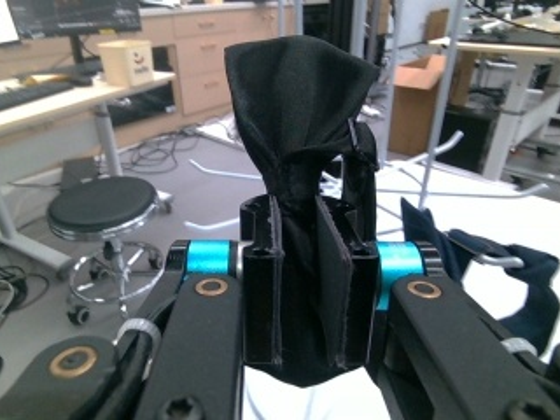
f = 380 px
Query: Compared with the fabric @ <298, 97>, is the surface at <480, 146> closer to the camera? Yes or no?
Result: No
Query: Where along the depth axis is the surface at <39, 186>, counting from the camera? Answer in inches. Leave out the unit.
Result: 82.3
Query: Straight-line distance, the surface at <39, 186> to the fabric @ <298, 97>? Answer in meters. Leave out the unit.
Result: 2.434
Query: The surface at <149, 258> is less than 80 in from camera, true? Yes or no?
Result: Yes
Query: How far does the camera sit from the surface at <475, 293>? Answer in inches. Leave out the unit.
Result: 17.9
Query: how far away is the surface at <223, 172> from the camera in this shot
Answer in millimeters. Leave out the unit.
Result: 2242
